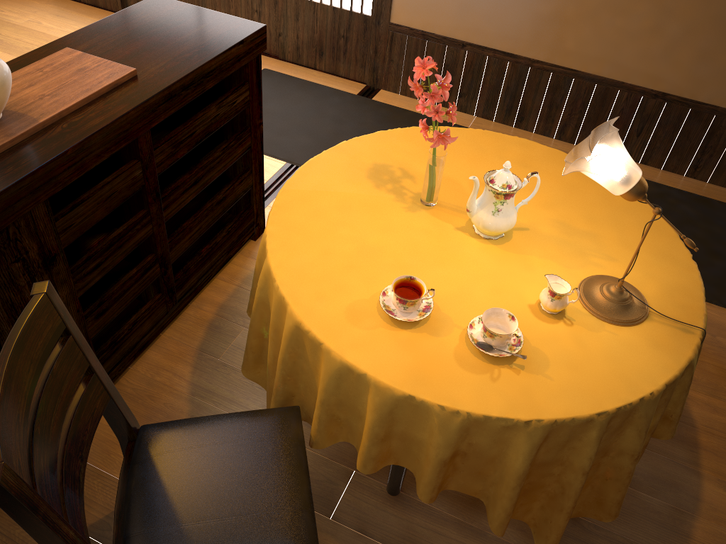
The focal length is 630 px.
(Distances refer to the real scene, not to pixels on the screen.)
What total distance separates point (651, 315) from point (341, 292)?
2.80 feet

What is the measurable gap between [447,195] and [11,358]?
1353 millimetres

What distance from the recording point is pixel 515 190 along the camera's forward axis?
180cm

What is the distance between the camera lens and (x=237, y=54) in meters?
2.17

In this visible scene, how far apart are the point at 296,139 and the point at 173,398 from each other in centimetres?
178

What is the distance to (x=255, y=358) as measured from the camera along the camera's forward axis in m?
2.02

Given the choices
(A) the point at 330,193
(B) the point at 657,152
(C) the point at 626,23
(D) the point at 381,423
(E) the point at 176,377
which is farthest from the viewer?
(B) the point at 657,152

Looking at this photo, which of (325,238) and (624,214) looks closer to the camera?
(325,238)

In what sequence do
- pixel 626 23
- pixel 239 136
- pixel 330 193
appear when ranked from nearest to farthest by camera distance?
pixel 330 193, pixel 239 136, pixel 626 23

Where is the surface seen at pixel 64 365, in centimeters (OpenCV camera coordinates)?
(-62, 23, 131)

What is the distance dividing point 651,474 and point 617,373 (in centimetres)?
82

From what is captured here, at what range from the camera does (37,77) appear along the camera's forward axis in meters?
1.81

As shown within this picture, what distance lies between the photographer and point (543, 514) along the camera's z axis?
1717 millimetres

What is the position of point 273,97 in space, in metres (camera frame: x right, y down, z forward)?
(-0.55, -0.96, 3.87)

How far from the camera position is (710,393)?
2.43 m

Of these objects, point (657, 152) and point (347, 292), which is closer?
point (347, 292)

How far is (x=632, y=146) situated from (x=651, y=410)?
2.46m

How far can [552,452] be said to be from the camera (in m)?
1.53

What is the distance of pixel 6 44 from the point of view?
409 centimetres

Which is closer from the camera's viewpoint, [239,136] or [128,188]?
[128,188]

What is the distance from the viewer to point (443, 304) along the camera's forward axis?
1684mm

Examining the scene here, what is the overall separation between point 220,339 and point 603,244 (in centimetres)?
142

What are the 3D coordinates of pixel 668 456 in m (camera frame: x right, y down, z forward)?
(1.07, 0.71, 2.20)
